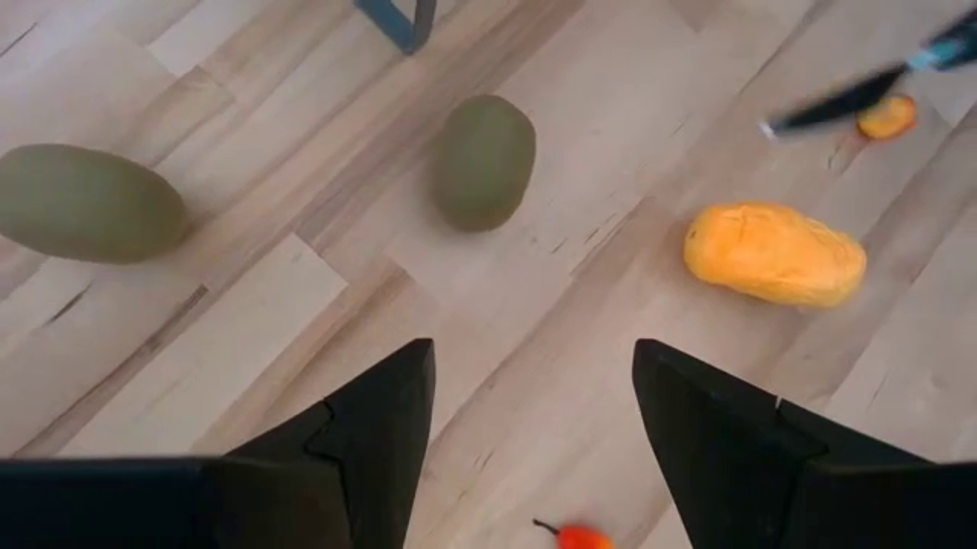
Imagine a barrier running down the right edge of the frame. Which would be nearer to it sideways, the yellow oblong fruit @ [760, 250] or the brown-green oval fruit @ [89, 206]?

the yellow oblong fruit

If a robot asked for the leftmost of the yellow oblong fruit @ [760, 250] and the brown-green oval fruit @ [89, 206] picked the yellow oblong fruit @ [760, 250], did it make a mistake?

yes

